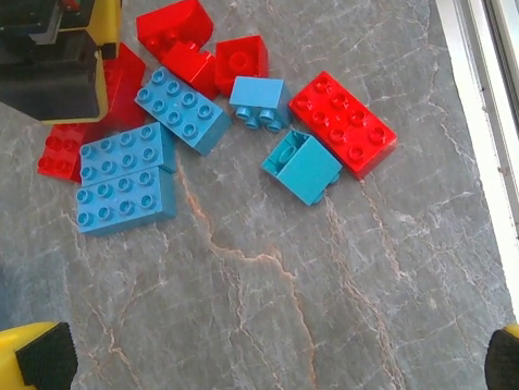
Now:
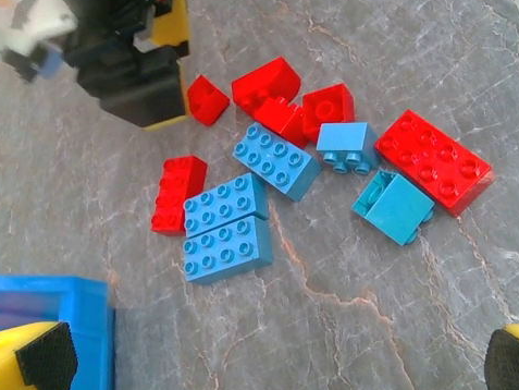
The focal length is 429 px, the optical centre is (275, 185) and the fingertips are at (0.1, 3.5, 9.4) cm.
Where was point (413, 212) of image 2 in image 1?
[322, 174]
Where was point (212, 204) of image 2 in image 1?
[114, 152]
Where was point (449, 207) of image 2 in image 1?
[356, 171]
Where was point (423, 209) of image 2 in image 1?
[331, 172]
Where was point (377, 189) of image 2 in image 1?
[288, 148]
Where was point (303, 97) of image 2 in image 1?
[215, 45]
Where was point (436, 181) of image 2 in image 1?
[346, 145]
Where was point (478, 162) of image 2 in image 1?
[385, 131]
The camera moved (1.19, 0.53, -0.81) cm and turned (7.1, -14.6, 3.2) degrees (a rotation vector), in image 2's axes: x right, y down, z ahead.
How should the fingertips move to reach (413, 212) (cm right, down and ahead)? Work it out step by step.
Match in image 1: (322, 174)
Lens distortion: small
With the camera's turn undone = (322, 174) rotated by (-7.1, 14.6, -3.2) degrees = (440, 223)
Shift in x = 440 - 413 = 27 px
Pixels from centre = 440 - 275 = 165 px
Depth = (focal length * move right - pixels from centre * move ahead) / shift = (429 * 1.19 - 165 * (-0.81)) / 27 = (510.51 - (-133.65)) / 27 = 644.16 / 27 = 23.9 cm
Right of the camera = (x - centre x) * depth / focal length = (413 - 275) * 23.9 / 429 = 7.7 cm
Down from the camera = (y - centre y) * depth / focal length = (212 - 185) * 23.9 / 429 = 1.5 cm
From the fingertips = (right, down, depth) - fingertips = (7.7, 1.5, 23.9) - (0.1, 3.5, 9.4) = (7.6, -2.0, 14.5) cm
Would closing now pinch that exact spot? no
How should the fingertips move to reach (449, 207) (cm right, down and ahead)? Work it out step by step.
Match in image 1: (356, 171)
Lens distortion: small
With the camera's turn undone = (356, 171) rotated by (-7.1, 14.6, -3.2) degrees = (479, 217)
Shift in x = 479 - 449 = 30 px
Pixels from centre = 479 - 275 = 204 px
Depth = (focal length * move right - pixels from centre * move ahead) / shift = (429 * 1.19 - 204 * (-0.81)) / 30 = (510.51 - (-165.24)) / 30 = 675.75 / 30 = 22.5 cm
Right of the camera = (x - centre x) * depth / focal length = (449 - 275) * 22.5 / 429 = 9.1 cm
Down from the camera = (y - centre y) * depth / focal length = (207 - 185) * 22.5 / 429 = 1.2 cm
From the fingertips = (right, down, depth) - fingertips = (9.1, 1.2, 22.5) - (0.1, 3.5, 9.4) = (9.0, -2.3, 13.1) cm
Would closing now pinch that exact spot? no
